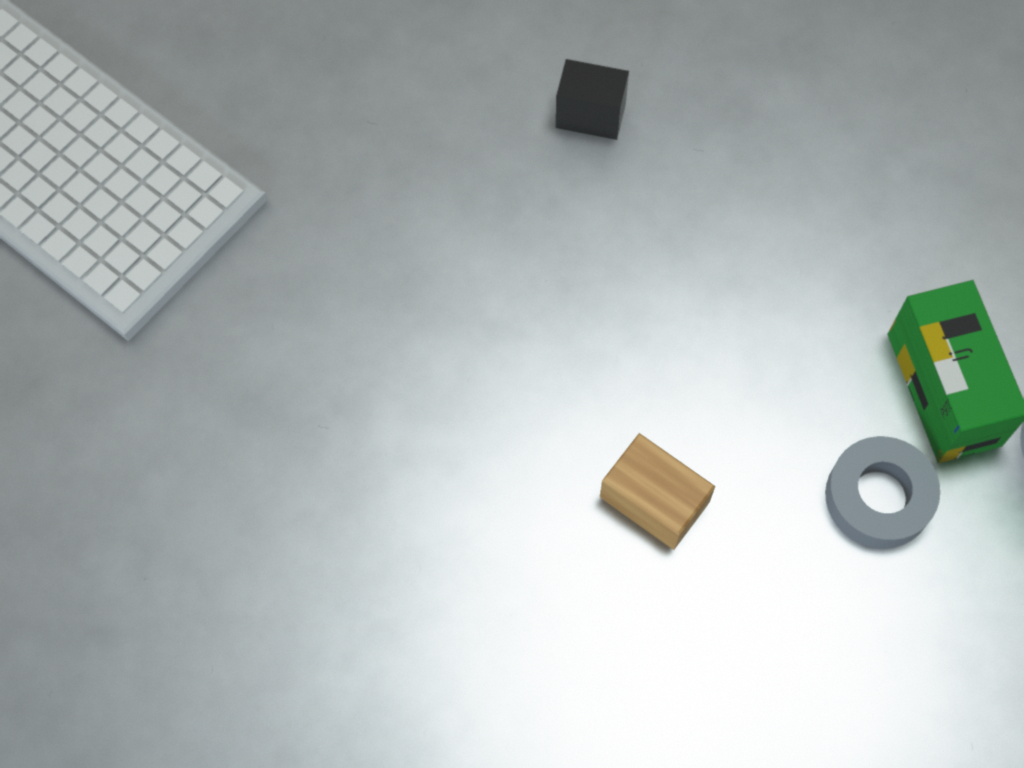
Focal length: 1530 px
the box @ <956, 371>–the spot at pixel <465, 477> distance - 29.7 cm.
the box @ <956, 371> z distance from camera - 88.9 cm.
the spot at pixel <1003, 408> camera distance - 88.0 cm.
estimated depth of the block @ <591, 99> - 98.1 cm.
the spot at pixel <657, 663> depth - 88.5 cm.
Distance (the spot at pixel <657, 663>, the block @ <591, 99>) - 36.0 cm.
